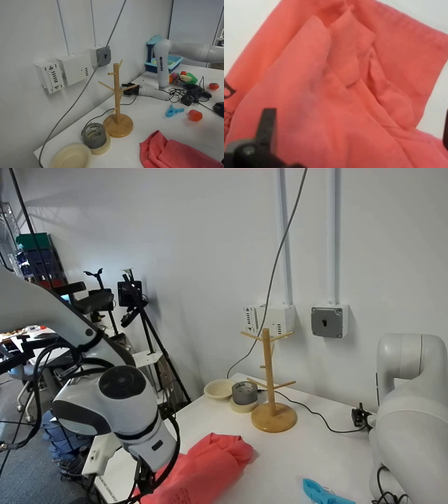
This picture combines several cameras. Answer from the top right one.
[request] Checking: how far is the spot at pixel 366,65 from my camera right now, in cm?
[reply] Roughly 27.8 centimetres from the viewpoint.
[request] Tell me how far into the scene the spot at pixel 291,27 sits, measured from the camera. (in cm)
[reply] Roughly 24.5 centimetres.
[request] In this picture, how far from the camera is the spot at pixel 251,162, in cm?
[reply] That's 10.5 centimetres.
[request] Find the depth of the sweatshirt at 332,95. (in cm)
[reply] Looks like 25.7 centimetres.
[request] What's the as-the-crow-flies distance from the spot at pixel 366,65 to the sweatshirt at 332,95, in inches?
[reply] That's roughly 1.8 inches.
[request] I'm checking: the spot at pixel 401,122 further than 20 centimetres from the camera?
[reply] Yes.
